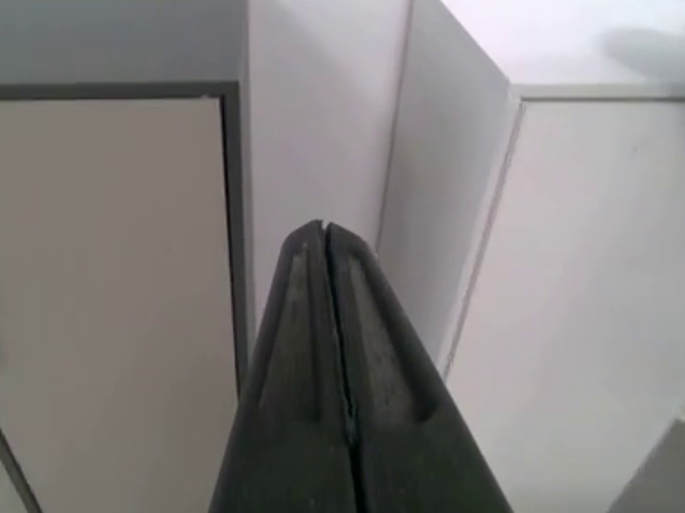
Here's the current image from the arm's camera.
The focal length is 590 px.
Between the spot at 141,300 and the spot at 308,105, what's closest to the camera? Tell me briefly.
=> The closer one is the spot at 141,300.
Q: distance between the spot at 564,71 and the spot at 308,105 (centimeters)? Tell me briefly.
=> About 29.7 cm, straight-line.
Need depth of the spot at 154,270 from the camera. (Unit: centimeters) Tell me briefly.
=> 40.9 cm.
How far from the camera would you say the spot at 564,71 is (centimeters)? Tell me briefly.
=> Estimated at 37.3 cm.
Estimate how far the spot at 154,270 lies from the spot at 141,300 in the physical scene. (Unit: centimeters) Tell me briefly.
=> approx 3.2 cm
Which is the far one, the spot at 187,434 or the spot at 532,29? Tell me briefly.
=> The spot at 187,434 is farther.
